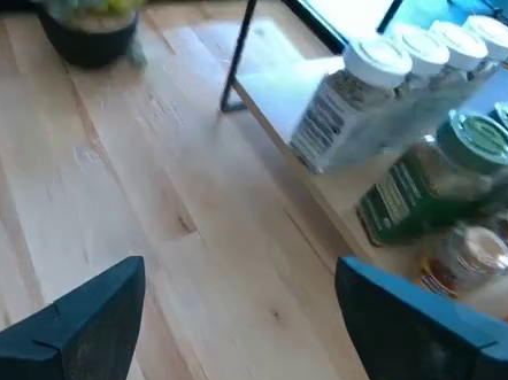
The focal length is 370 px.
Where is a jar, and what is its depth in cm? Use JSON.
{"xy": [433, 185], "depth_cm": 23.4}
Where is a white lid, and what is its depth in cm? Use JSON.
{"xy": [377, 61], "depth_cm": 24.4}
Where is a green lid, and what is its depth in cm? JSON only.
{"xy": [477, 142], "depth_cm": 21.5}
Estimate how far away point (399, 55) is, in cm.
25.3
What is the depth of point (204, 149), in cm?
37.5
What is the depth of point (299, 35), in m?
0.539
